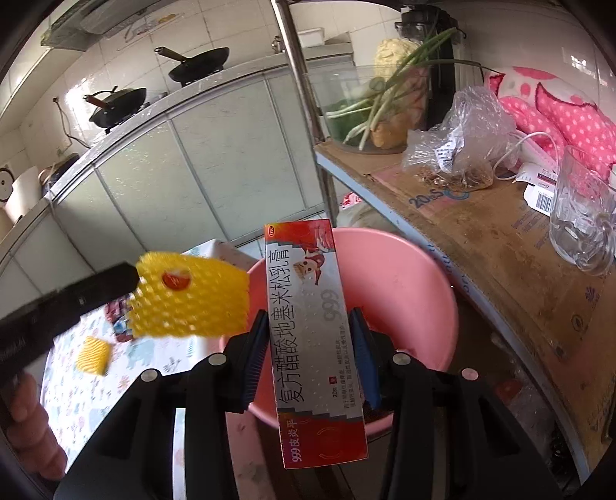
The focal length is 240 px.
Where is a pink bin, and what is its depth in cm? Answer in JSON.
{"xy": [403, 294], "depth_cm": 28.1}
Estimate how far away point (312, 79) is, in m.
0.332
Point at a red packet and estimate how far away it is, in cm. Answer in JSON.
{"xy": [313, 362], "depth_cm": 10.1}
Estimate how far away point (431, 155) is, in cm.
21.4
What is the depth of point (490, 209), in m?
0.199
